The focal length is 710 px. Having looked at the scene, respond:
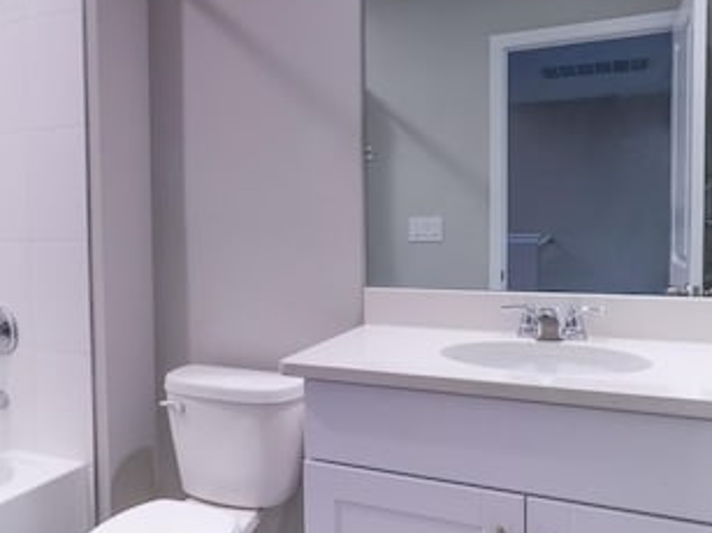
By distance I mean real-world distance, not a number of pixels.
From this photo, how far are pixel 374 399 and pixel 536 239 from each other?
688 millimetres

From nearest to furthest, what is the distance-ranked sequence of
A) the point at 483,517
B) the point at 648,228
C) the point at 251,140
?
1. the point at 483,517
2. the point at 648,228
3. the point at 251,140

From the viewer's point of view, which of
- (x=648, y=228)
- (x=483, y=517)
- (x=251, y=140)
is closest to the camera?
(x=483, y=517)

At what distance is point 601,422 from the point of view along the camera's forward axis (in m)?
1.25

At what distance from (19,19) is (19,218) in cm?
63

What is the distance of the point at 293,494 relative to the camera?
202cm

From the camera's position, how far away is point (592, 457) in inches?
49.7

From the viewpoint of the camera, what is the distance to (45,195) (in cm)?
211

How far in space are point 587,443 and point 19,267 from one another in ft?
5.73

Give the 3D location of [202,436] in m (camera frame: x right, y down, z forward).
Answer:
(-0.42, 0.47, 1.90)

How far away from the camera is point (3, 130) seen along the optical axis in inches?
85.4

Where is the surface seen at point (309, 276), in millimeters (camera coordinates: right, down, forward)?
(-142, 30, 2059)

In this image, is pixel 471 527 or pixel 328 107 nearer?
pixel 471 527

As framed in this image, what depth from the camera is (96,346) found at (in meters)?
2.07

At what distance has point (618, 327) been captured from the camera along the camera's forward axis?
1.77 metres

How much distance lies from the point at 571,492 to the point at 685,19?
3.56ft

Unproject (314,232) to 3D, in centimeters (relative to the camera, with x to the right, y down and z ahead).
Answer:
(-13, -10, 205)

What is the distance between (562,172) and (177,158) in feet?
3.70

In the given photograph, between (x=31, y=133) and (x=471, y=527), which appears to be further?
(x=31, y=133)

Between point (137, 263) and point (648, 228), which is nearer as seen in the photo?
point (648, 228)

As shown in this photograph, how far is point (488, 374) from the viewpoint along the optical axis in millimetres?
1346

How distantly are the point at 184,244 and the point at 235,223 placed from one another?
7.8 inches

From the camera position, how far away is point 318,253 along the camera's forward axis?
2.05 metres
